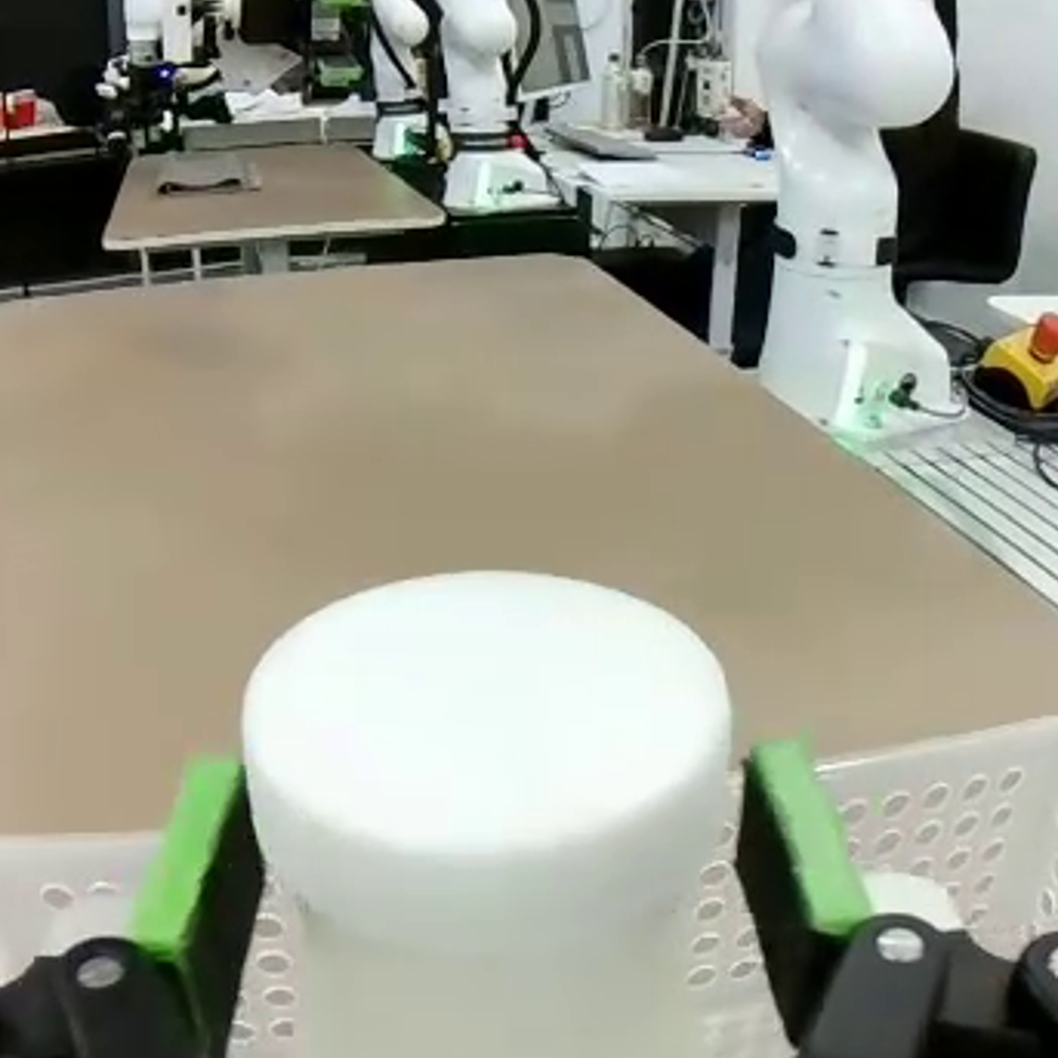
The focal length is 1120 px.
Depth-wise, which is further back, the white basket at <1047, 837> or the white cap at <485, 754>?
the white basket

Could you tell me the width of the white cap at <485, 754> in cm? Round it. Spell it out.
five centimetres

